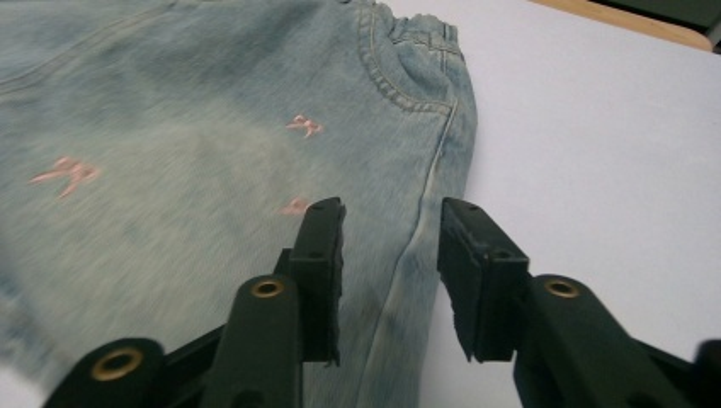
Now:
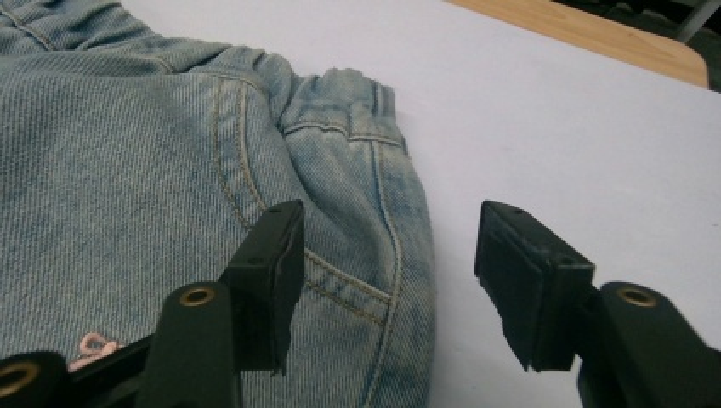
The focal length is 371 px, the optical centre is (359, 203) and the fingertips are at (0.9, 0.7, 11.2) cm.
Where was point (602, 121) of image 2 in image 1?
[635, 68]
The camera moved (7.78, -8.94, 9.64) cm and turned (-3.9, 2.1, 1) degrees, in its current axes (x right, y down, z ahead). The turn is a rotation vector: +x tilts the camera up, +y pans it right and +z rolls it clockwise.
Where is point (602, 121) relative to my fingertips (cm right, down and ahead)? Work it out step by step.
In image 1: (635, 68)
Lens distortion: small
Corrected for the turn = (635, 68) rotated by (3.9, -2.1, -1) degrees = (619, 38)
Parallax in y = 38 - 121 = -83 px
Pixels from centre = 38 - 203 = -165 px
Depth = (focal length × move down - pixels from centre × move ahead) / parallax = (371 × (-8.94) - (-165) × 9.64) / (-83) = (-3316.74 - (-1590.6)) / (-83) = -1726.14 / (-83) = 20.8 cm
Right of the camera ≈ 13.8 cm
Down from the camera ≈ -4.7 cm
Offset = (right, down, depth) - fingertips = (13.8, -4.7, 20.8) - (0.9, 0.7, 11.2) = (12.9, -5.4, 9.6) cm
If I closed now, would that point be between the fingertips? no
